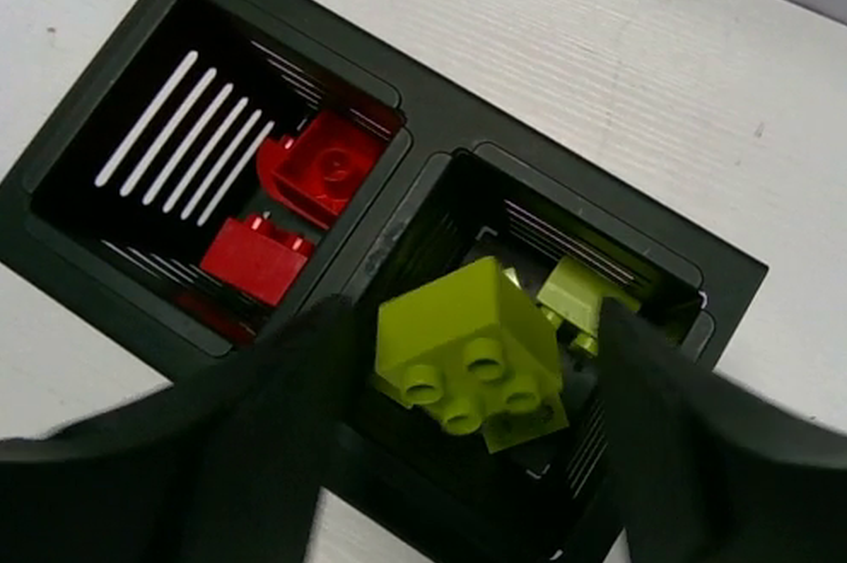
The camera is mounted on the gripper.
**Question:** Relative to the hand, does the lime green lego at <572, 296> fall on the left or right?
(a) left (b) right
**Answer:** (b)

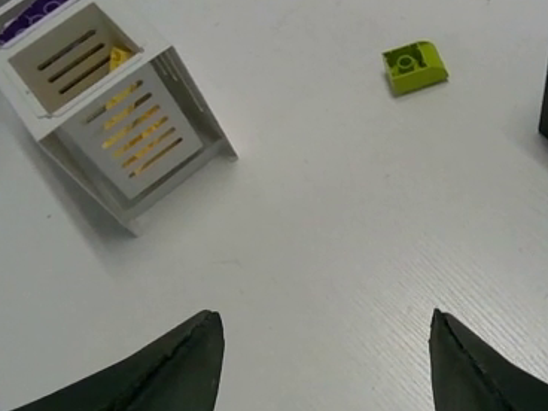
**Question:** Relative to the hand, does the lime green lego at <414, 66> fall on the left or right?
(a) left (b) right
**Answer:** (b)

